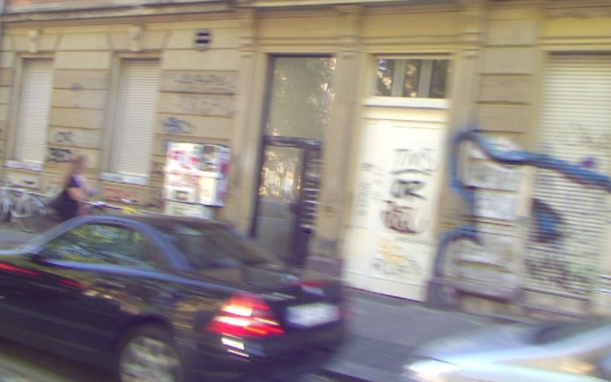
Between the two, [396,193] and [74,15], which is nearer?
[396,193]

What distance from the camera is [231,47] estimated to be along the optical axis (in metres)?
12.8

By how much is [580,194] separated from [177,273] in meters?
6.80

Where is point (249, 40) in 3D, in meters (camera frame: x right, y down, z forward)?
(-0.99, -2.50, 12.51)

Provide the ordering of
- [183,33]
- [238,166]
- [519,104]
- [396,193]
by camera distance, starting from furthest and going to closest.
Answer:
[183,33], [238,166], [396,193], [519,104]

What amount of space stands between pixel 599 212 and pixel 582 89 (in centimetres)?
162

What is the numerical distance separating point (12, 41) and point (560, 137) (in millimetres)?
12072

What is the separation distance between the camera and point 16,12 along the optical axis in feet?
52.6

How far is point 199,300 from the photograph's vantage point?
4735 mm

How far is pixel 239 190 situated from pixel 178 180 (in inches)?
46.1

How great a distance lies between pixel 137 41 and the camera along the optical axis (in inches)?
549

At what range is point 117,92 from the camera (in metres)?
14.4

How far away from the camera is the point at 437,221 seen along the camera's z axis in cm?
1071

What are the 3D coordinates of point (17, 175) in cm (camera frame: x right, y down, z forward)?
(-648, -33, 1582)

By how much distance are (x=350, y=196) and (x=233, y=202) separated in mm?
2191

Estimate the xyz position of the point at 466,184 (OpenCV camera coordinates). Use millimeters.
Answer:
(2292, -91, 10456)

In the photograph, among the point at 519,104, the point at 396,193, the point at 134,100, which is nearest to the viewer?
the point at 519,104

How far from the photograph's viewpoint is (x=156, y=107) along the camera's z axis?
13936 millimetres

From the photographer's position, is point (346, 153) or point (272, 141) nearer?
point (346, 153)

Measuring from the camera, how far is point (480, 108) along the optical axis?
10403 millimetres

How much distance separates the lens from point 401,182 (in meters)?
11.3

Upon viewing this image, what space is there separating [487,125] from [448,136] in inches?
24.8

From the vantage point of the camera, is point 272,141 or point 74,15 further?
point 74,15
